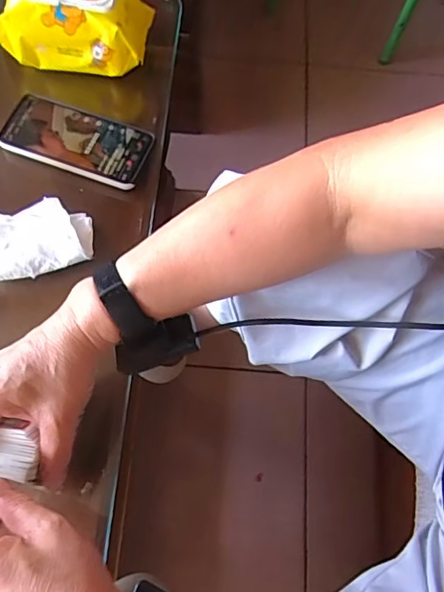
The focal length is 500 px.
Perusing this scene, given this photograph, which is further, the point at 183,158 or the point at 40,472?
the point at 183,158

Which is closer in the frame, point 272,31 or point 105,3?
point 105,3

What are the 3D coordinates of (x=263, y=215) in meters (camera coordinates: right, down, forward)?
(0.027, -0.051, 0.341)

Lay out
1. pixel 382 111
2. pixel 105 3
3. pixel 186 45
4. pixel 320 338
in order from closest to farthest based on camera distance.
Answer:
1. pixel 320 338
2. pixel 105 3
3. pixel 186 45
4. pixel 382 111

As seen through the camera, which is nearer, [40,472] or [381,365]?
[40,472]

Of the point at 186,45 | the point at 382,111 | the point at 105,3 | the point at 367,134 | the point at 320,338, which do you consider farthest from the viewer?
the point at 382,111

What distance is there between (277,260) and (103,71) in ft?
1.308

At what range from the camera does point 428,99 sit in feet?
4.398

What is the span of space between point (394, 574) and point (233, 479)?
70.6 centimetres

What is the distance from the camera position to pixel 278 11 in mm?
1361

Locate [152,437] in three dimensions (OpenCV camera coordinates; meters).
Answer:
(-0.155, 0.319, 1.065)

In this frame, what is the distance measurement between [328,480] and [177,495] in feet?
1.172

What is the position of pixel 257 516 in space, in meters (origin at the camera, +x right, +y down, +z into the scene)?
(0.080, 0.505, 1.082)

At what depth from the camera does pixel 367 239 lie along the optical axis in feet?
1.157

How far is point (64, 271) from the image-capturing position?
50.5cm

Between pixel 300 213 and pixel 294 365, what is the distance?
0.159 meters

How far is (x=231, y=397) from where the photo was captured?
1.124 metres

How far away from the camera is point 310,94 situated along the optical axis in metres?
1.228

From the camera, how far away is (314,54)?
1.504 m

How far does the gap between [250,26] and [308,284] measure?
1.108 metres

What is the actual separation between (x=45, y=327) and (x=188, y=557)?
84.2 cm

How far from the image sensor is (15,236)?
1.624 feet

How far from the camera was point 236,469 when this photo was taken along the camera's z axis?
1108 mm
